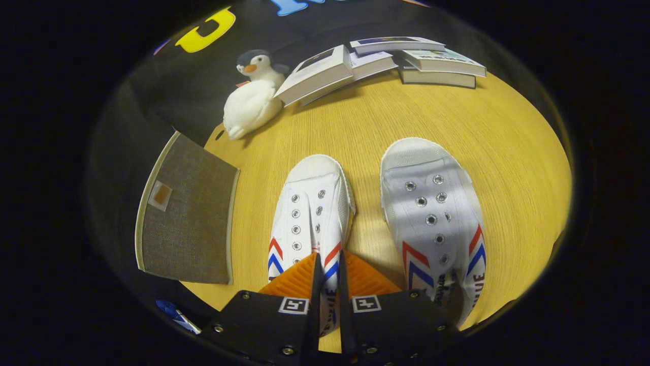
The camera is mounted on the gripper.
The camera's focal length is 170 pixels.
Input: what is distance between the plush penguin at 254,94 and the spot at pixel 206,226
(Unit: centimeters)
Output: 33.4 centimeters
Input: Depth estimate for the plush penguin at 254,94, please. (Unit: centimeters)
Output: 29.4 centimeters
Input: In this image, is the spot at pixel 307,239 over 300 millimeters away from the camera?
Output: no
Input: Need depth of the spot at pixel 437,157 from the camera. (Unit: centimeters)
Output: 13.4 centimeters
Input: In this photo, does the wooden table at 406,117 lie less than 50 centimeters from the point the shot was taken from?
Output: yes
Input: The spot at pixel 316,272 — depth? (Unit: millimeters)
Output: 110 millimeters
